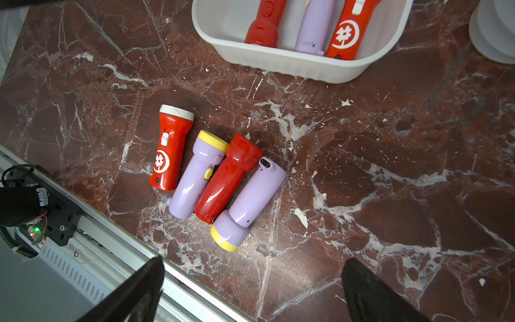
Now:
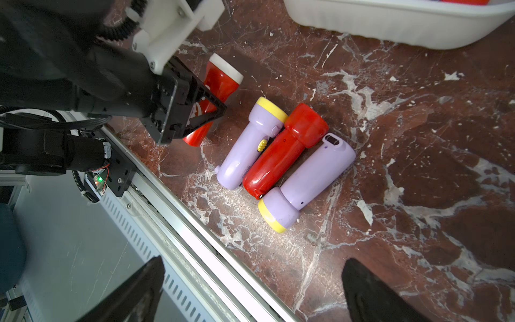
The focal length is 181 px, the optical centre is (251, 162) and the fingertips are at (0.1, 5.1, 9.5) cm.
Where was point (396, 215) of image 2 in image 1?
[323, 216]
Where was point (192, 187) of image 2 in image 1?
[147, 222]
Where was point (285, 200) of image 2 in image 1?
[232, 221]
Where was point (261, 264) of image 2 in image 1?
[222, 283]
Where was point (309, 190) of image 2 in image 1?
[252, 209]
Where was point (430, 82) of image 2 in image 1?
[333, 107]
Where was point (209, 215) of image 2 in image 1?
[167, 246]
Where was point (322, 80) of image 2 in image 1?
[254, 109]
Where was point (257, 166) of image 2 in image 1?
[206, 194]
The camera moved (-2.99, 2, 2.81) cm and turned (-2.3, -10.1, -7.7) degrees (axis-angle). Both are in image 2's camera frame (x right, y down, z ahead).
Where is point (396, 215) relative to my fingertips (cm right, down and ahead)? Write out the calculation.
In image 1: (323, 216)
Lens distortion: small
With the camera's turn undone = (323, 216) rotated by (2.3, 10.1, 7.7) degrees = (353, 225)
Disparity in x = 353 - 396 = -43 px
Pixels from centre = 353 - 251 = 102 px
Depth = (focal length · move right - pixels from centre · move ahead) / disparity = (181 · (-2.99) - 102 · 2.81) / (-43) = (-541.19 - 286.62) / (-43) = -827.81 / (-43) = 19.3 cm
Right of the camera ≈ 15.5 cm
Down from the camera ≈ 5.3 cm
Offset = (right, down, depth) - fingertips = (15.5, 5.3, 19.3) - (0.1, 5.1, 9.5) = (15.4, 0.2, 9.8) cm
Between the fingers? no
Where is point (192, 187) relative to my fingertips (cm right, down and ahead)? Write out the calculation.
In image 1: (147, 222)
Lens distortion: small
With the camera's turn undone = (147, 222) rotated by (2.3, 10.1, 7.7) degrees = (181, 198)
Disparity in x = 181 - 192 = -11 px
Pixels from centre = 181 - 251 = -70 px
Depth = (focal length · move right - pixels from centre · move ahead) / disparity = (181 · (-2.99) - (-70) · 2.81) / (-11) = (-541.19 - (-196.7)) / (-11) = -344.49 / (-11) = 31.3 cm
Right of the camera ≈ -10.1 cm
Down from the camera ≈ 4.2 cm
Offset = (right, down, depth) - fingertips = (-10.1, 4.2, 31.3) - (0.1, 5.1, 9.5) = (-10.2, -0.9, 21.8) cm
Between the fingers? no
